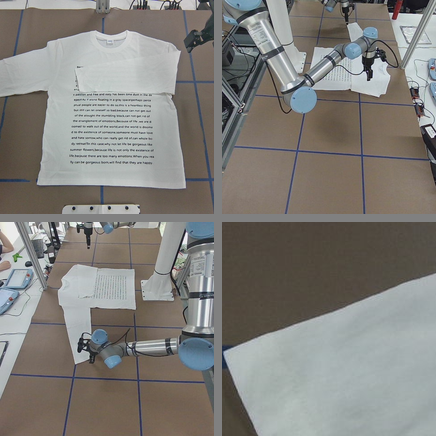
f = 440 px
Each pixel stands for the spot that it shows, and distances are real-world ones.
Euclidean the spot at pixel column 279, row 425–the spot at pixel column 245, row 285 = 6.1 centimeters
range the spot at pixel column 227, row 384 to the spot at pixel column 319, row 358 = 3.8 centimeters
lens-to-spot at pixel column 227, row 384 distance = 17.6 centimeters
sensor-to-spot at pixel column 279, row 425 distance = 17.0 centimeters
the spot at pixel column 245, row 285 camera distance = 19.0 centimeters
